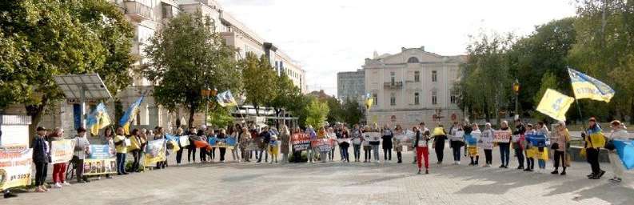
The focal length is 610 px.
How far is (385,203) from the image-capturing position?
42.2ft

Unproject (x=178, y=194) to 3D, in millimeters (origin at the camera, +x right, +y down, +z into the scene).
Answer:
(-3385, 2260, 14906)

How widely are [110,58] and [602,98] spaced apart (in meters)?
28.7

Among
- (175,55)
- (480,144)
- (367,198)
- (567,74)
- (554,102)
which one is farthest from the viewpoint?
(567,74)

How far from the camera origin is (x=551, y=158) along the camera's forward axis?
2484 cm

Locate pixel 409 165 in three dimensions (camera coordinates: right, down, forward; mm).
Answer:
(3617, 2447, 23750)

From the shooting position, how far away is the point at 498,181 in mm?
17234

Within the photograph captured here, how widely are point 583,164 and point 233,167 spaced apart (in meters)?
13.3

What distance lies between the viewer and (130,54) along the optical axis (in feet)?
133

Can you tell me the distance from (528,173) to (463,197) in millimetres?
6864

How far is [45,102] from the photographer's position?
33.2 meters

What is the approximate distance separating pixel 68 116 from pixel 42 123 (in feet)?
9.29

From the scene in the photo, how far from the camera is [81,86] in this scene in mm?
20656

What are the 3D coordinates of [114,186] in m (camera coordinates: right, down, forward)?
(-5.77, 2.38, 17.38)

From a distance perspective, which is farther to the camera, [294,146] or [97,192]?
[294,146]

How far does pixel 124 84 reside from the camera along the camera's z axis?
39.7 metres

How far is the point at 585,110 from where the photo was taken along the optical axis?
221 ft

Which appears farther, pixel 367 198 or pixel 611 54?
pixel 611 54

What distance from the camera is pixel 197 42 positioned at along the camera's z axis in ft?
141

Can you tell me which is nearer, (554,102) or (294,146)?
(554,102)

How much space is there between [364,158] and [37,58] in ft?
49.3

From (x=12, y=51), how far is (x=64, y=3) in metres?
7.09

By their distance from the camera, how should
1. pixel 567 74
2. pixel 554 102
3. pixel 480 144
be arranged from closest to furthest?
pixel 554 102
pixel 480 144
pixel 567 74
